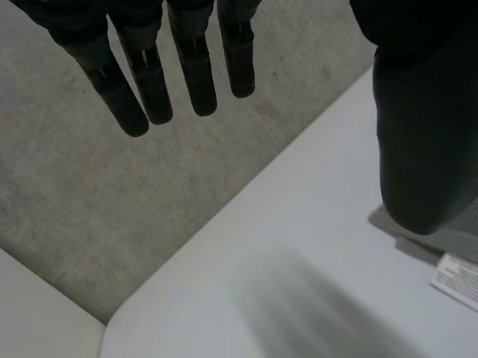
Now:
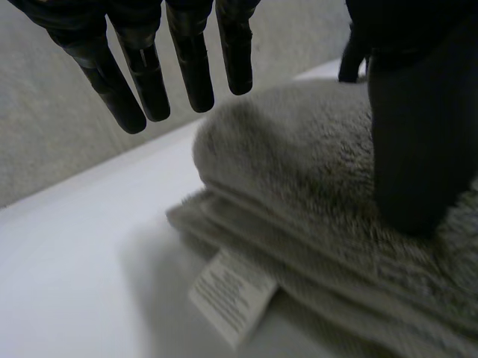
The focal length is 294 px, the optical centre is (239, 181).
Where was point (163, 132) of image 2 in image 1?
[308, 122]
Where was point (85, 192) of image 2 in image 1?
[288, 189]
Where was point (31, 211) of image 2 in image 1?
[250, 213]
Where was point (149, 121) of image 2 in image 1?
[295, 117]
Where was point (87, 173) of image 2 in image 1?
[266, 174]
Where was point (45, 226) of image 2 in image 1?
[282, 220]
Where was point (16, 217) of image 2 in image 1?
[241, 220]
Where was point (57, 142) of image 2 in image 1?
[235, 156]
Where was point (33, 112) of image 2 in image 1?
[215, 137]
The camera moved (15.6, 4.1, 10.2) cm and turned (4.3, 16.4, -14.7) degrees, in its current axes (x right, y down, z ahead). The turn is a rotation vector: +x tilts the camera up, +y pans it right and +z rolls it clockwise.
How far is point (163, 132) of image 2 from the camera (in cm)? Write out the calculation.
Same point in image 1: (308, 122)
Lens distortion: small
With the camera's turn undone = (308, 122) rotated by (-4.3, -16.4, 14.7) degrees = (233, 154)
Disparity in x = 233 - 163 = 70 px
Pixels from centre = 233 - 239 = -6 px
Depth = (focal length * move right - pixels from centre * move ahead) / disparity = (294 * 15.6 - (-6) * 10.2) / 70 = (4586.4 - (-61.2)) / 70 = 4647.6 / 70 = 66.4 cm
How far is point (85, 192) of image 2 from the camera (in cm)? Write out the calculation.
Same point in image 1: (288, 189)
Lens distortion: small
With the camera's turn undone = (288, 189) rotated by (-4.3, -16.4, 14.7) degrees = (198, 212)
Disparity in x = 198 - 85 = 113 px
Pixels from centre = 198 - 239 = -41 px
Depth = (focal length * move right - pixels from centre * move ahead) / disparity = (294 * 15.6 - (-41) * 10.2) / 113 = (4586.4 - (-418.2)) / 113 = 5004.6 / 113 = 44.3 cm
